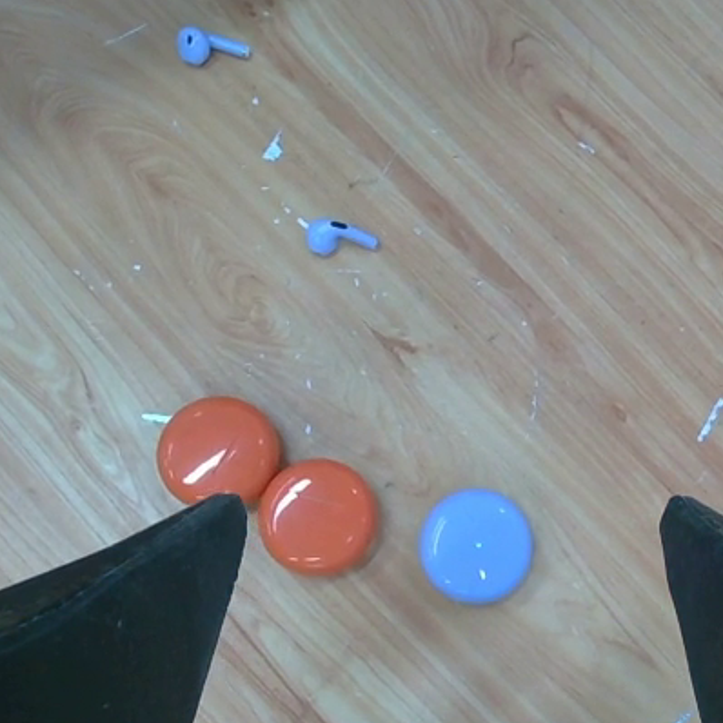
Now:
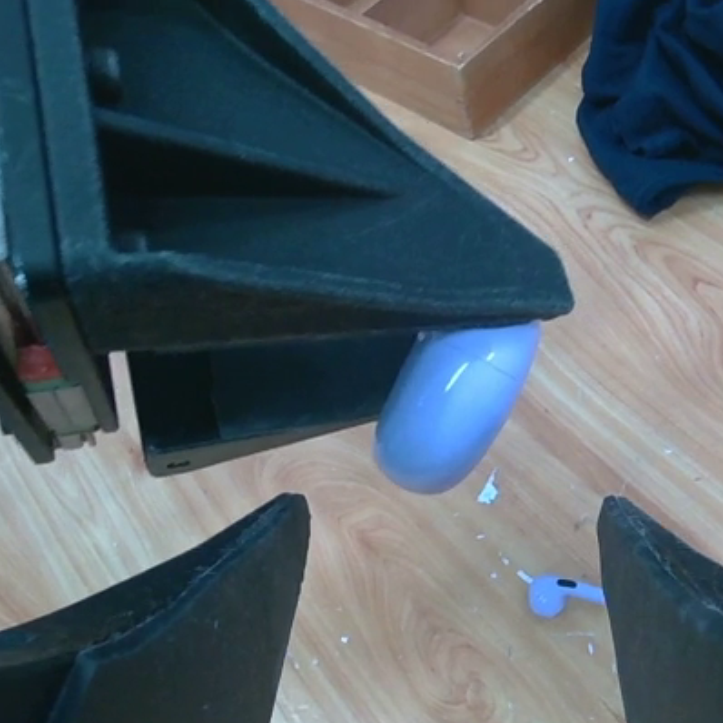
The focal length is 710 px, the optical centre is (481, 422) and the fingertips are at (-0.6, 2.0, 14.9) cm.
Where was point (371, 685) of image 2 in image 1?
[164, 305]
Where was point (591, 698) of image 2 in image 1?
[354, 318]
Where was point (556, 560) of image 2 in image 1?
[331, 211]
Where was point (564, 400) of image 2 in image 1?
[346, 76]
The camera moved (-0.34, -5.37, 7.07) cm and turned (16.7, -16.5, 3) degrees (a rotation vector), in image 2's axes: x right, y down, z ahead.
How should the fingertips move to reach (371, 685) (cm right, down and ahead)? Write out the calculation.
Match in image 1: (164, 305)
Lens distortion: small
Corrected for the turn = (164, 305) rotated by (-16.7, 16.5, -3) degrees = (388, 526)
Shift in y = 526 - 685 = -159 px
Pixels from centre = 526 - 422 = 104 px
Depth = (focal length * move down - pixels from centre * move ahead) / shift = (710 * (-5.37) - 104 * 7.07) / (-159) = (-3812.7 - 735.28) / (-159) = -4547.98 / (-159) = 28.6 cm
Right of the camera = (x - centre x) * depth / focal length = (371 - 481) * 28.6 / 710 = -4.4 cm
Down from the camera = (y - centre y) * depth / focal length = (685 - 422) * 28.6 / 710 = 10.6 cm
From the fingertips = (right, down, depth) - fingertips = (-4.4, 10.6, 28.6) - (-0.6, 2.0, 14.9) = (-3.8, 8.6, 13.7) cm
Would the fingertips close on that exact spot? no
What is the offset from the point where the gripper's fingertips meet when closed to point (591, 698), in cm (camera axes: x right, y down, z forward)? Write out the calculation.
Match in image 1: (354, 318)
Lens distortion: small
Corrected for the turn = (354, 318) rotated by (-16.7, 16.5, -3) degrees = (562, 529)
Shift in y = 529 - 698 = -169 px
Pixels from centre = 529 - 422 = 107 px
Depth = (focal length * move down - pixels from centre * move ahead) / shift = (710 * (-5.37) - 107 * 7.07) / (-169) = (-3812.7 - 756.49) / (-169) = -4569.19 / (-169) = 27.0 cm
Right of the camera = (x - centre x) * depth / focal length = (591 - 481) * 27.0 / 710 = 4.2 cm
Down from the camera = (y - centre y) * depth / focal length = (698 - 422) * 27.0 / 710 = 10.5 cm
From the fingertips = (right, down, depth) - fingertips = (4.2, 10.5, 27.0) - (-0.6, 2.0, 14.9) = (4.8, 8.5, 12.1) cm
Would the fingertips close on that exact spot? no
